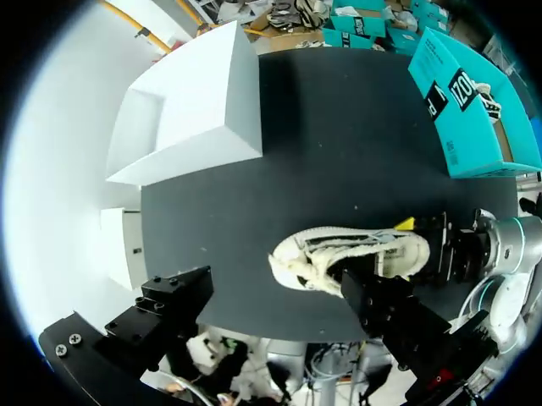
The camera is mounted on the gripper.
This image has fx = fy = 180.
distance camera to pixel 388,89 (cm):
26.3
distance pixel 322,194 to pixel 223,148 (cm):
18.2
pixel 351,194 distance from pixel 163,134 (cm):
50.1
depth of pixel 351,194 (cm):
28.8
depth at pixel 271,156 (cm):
32.5
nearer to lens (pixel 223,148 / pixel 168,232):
pixel 223,148
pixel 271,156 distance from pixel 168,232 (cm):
31.3
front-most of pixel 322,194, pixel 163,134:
pixel 322,194
